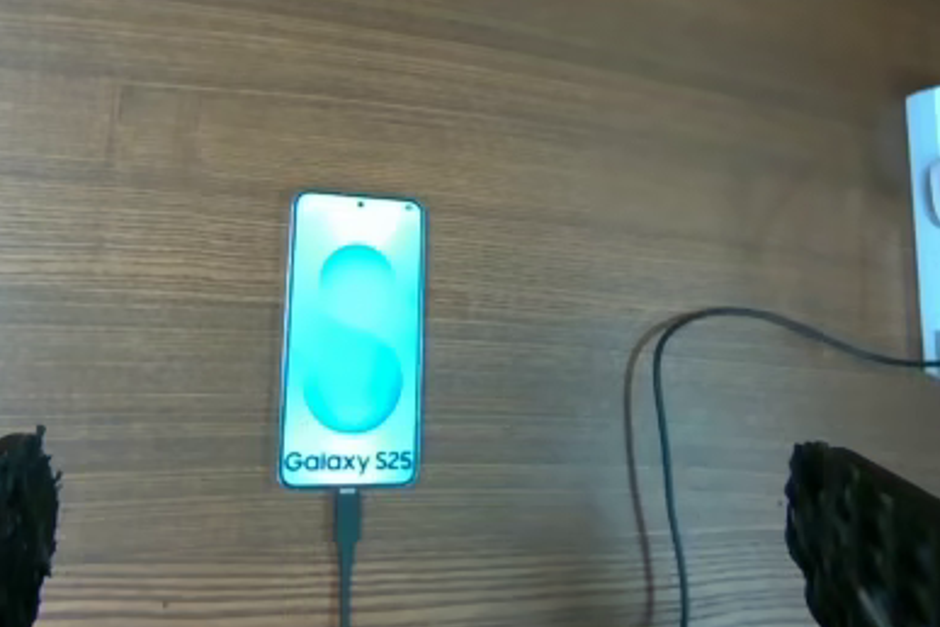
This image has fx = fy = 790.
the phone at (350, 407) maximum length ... 14 cm.
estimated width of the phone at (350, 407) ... 7 cm.
